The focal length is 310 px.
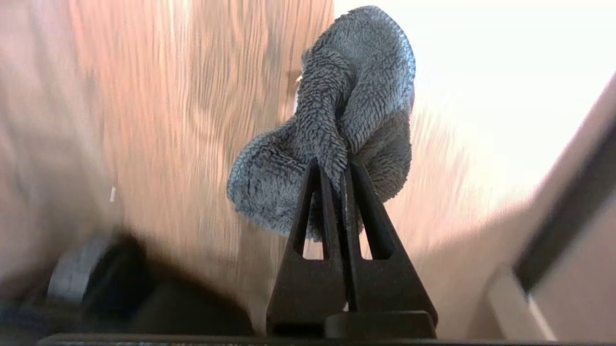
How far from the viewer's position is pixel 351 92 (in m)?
0.139

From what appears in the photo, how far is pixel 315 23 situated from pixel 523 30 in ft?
0.703

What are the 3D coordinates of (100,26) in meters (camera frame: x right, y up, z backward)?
(-0.236, 0.167, -0.354)

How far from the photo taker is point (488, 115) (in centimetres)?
36.1

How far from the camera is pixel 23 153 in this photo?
0.461 metres

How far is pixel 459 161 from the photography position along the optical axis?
394 mm

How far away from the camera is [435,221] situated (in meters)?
0.446

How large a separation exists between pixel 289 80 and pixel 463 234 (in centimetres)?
33.1

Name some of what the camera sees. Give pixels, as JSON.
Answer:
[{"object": "cloth", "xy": [332, 130]}]

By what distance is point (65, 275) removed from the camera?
0.421m

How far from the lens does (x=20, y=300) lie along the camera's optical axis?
40.5 cm

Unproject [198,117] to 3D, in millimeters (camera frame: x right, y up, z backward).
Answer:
(-138, 69, -398)

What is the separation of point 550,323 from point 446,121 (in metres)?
0.287

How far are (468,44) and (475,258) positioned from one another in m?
0.321

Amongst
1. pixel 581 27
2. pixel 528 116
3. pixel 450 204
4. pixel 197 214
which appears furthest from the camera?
pixel 197 214

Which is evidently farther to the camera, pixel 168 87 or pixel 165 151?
pixel 165 151

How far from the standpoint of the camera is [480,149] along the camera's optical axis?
38.3 cm

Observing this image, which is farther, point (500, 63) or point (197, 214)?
point (197, 214)
